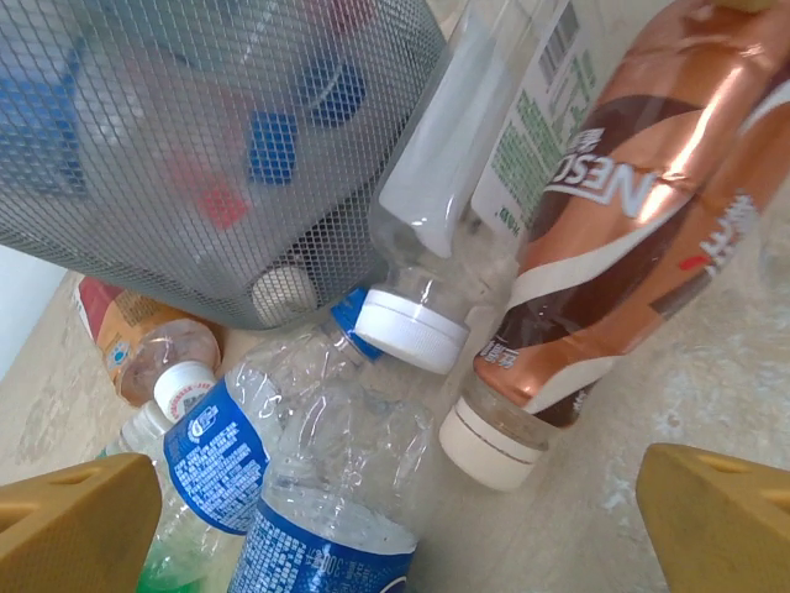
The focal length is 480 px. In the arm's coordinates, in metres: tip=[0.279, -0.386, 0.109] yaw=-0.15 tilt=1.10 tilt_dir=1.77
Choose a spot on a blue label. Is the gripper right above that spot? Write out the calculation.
Blue label: pixel (217, 460)
Spot straight below the gripper: (547, 514)
Error right in the picture ≈ -0.121 m
Error up in the picture ≈ 0.023 m
Picture right, in the arm's axes = (cos(yaw), sin(yaw)) = (cos(-0.15), sin(-0.15)) = (0.989, -0.149)
Picture up, in the arm's axes = (-sin(yaw), cos(yaw)) = (0.149, 0.989)
Move = error right × picture right + error up × picture up = -0.121 × (0.989, -0.149) + 0.023 × (0.149, 0.989) = (-0.116, 0.041) m
Target = tip + move = (0.279, -0.386) + (-0.116, 0.041) = (0.163, -0.345) m
Distance to move = √((-0.116)² + 0.041²) = 0.123 m
Lined up (within 0.02 m)? 0.123 ≥ 0.02, so no
